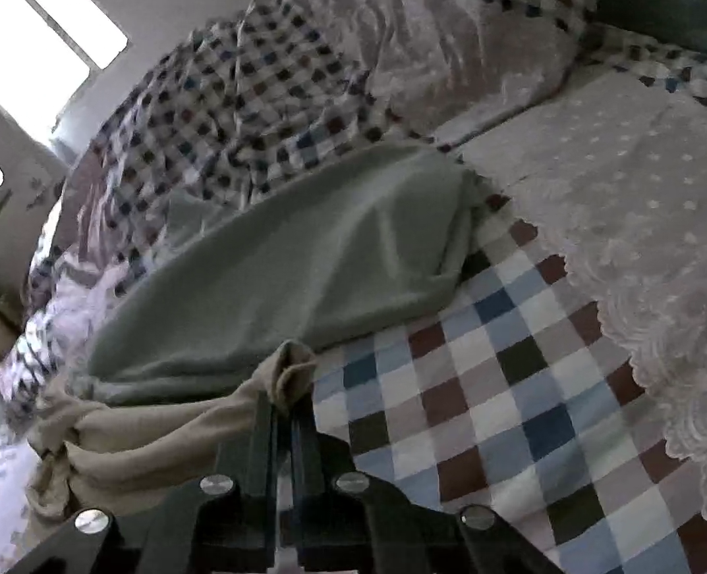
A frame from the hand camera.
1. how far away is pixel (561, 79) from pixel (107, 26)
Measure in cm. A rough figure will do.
131 cm
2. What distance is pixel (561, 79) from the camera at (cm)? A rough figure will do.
40 cm
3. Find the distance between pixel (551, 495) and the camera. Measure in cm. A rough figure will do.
15 cm
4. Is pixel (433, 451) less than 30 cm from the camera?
yes
